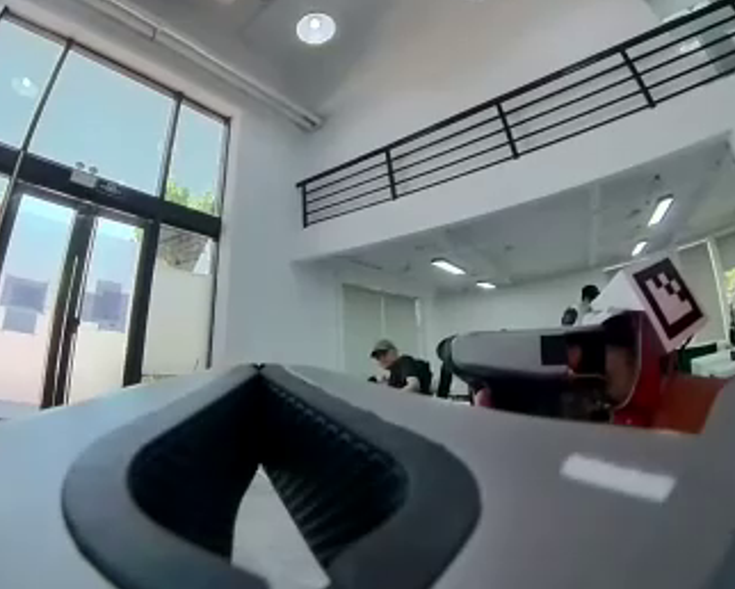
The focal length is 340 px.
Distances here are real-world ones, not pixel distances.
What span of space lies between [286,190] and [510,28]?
3917mm

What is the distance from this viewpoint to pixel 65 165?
2408 millimetres

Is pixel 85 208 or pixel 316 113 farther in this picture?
pixel 316 113

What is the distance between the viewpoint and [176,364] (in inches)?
140.54

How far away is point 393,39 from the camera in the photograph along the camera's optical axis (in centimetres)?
453.6

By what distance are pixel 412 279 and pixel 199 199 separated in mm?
4751

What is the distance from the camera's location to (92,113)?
268.3cm

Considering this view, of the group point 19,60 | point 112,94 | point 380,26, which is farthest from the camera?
point 380,26

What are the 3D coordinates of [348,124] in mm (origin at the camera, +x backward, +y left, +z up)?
(-4886, 199, 2577)

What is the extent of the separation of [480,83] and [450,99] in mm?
426

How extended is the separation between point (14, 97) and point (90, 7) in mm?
1531

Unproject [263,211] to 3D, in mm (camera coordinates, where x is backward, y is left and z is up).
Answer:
(-4569, 1429, 1144)

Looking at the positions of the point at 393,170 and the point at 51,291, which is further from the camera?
the point at 393,170

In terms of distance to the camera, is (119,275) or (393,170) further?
(393,170)

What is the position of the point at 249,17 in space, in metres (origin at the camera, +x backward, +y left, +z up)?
(-3.824, 1.547, 4.117)

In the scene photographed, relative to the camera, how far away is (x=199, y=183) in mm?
4010

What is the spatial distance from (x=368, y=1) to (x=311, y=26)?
4.700 ft

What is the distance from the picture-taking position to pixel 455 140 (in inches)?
159.56

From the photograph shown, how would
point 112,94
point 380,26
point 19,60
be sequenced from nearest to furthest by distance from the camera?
point 19,60
point 112,94
point 380,26

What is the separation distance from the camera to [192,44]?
3145 mm

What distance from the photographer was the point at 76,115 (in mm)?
2511

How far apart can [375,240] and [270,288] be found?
1529mm

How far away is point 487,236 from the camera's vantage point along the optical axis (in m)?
5.118
